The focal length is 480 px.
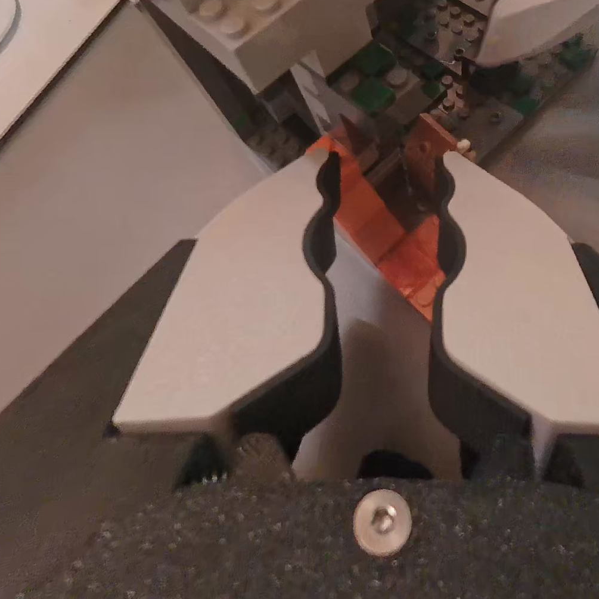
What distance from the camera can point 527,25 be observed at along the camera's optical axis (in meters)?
0.112

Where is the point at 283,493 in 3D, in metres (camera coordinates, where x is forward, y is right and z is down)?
(0.058, 0.000, 0.019)

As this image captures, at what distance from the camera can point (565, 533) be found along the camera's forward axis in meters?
0.051

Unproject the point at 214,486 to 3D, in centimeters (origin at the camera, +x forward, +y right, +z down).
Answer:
(6.0, -0.8, 1.8)

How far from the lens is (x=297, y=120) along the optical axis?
182 millimetres

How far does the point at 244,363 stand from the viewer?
0.248ft

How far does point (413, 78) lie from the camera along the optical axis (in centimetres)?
10.2

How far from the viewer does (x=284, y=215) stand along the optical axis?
0.328ft

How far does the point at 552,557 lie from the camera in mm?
50

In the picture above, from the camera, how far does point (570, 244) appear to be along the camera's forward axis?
85 mm

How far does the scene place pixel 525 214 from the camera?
0.092 meters
